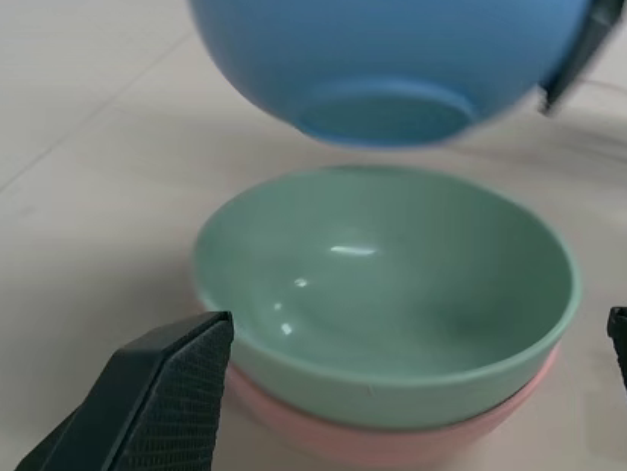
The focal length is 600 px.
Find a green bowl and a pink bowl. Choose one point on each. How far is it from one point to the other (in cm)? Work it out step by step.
Green bowl: pixel (390, 292), depth ≈ 26.9 cm
Pink bowl: pixel (383, 435), depth ≈ 18.0 cm
Gap across the image ≈ 4.1 cm
Depth gap = 26.9 - 18.0 = 8.9 cm
Total distance = sqrt(gap across the image^2 + depth gap^2) = sqrt(4.1^2 + 8.9^2) = 9.8 cm
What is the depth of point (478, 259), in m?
0.254
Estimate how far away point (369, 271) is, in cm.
27.6
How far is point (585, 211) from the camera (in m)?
0.359
